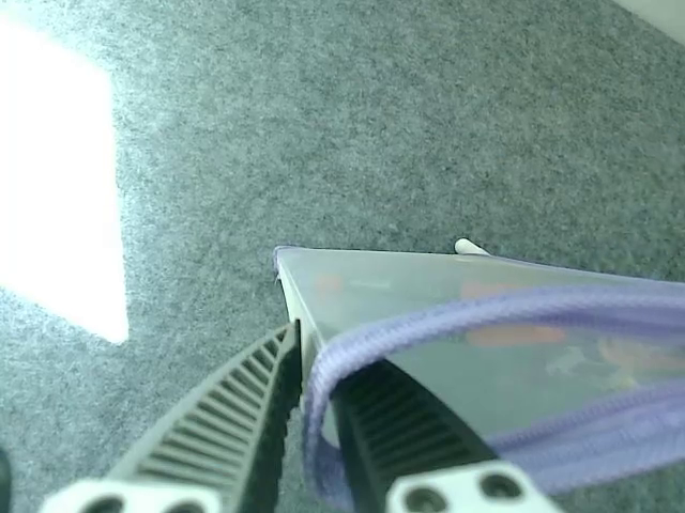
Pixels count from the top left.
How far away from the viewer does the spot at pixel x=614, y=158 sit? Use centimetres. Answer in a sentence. The depth of the spot at pixel x=614, y=158 is 37.5 centimetres.
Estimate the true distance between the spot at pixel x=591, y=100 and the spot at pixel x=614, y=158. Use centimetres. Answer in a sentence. The spot at pixel x=591, y=100 and the spot at pixel x=614, y=158 are 5.0 centimetres apart.
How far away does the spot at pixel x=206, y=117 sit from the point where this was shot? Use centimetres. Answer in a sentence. Relative to the camera, the spot at pixel x=206, y=117 sits at a depth of 30.8 centimetres.
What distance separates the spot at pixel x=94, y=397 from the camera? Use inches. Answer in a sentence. The distance from the camera to the spot at pixel x=94, y=397 is 10.2 inches.
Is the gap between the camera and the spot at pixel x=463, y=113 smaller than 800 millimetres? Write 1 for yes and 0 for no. 1
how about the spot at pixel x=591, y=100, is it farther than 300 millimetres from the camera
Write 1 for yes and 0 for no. 1
